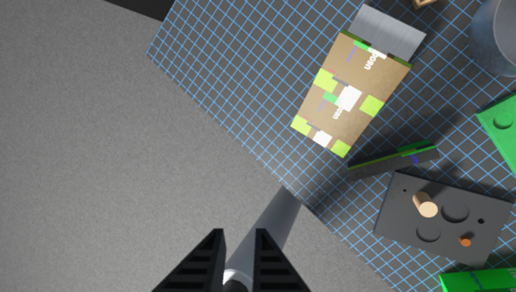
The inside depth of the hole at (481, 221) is 0.006 m.
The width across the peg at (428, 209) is 0.020 m.
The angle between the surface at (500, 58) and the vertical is 1 degree.
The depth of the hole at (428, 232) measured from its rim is 0.003 m.
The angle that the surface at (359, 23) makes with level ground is 0 degrees.
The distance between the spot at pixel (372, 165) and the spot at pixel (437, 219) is 0.122 m.
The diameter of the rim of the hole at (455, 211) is 0.033 m.
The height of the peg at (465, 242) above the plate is 0.009 m.
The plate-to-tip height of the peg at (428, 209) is 0.037 m.
